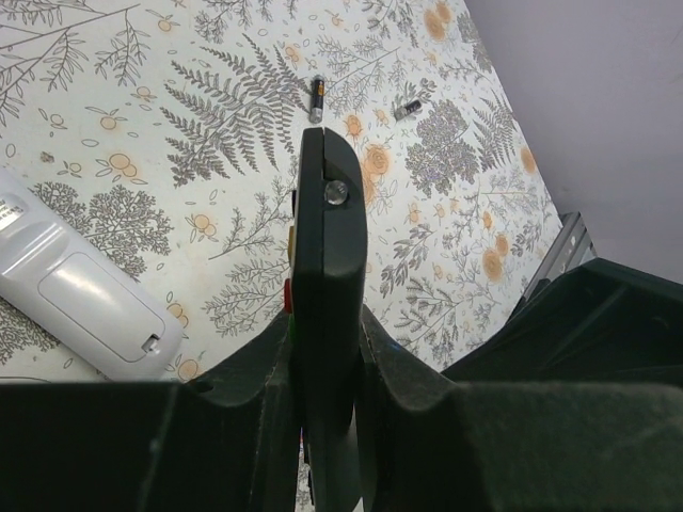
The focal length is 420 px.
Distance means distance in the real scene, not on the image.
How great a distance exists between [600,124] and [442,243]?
1.189 ft

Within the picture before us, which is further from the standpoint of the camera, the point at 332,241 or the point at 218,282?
the point at 218,282

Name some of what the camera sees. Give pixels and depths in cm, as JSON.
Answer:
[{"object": "black remote control", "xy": [326, 245], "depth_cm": 7.3}, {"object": "white remote", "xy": [75, 299], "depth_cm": 20.3}]

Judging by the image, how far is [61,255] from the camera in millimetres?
203

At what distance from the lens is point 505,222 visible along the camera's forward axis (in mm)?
535

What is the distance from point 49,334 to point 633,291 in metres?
0.264

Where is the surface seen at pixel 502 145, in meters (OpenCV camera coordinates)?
(0.231, -0.156, 0.569)

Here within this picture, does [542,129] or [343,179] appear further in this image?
[542,129]

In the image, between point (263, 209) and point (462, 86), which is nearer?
point (263, 209)

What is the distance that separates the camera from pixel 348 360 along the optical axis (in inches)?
3.42

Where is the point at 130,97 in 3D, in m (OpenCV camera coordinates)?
(-0.127, -0.102, 0.260)

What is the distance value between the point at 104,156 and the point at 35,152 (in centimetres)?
3.3

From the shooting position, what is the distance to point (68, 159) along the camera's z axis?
23.2 centimetres

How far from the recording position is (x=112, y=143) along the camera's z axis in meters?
0.248

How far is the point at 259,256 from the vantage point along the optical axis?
0.299m

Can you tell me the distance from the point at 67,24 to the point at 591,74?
0.623m

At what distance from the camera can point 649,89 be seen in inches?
21.47

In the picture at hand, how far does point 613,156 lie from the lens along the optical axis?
2.003 feet
